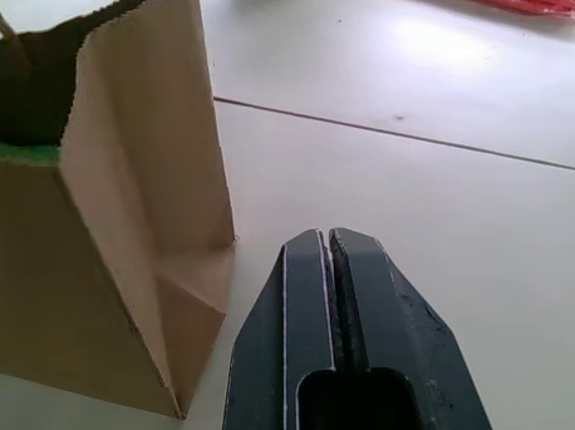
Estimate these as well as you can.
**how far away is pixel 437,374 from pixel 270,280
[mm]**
Approximately 29 mm

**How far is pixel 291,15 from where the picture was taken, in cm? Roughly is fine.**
Approximately 41 cm

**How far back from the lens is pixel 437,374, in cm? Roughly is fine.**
Approximately 6 cm

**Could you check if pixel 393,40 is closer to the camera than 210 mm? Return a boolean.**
False

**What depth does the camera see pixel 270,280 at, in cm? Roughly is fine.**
Approximately 8 cm

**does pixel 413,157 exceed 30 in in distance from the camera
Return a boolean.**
False

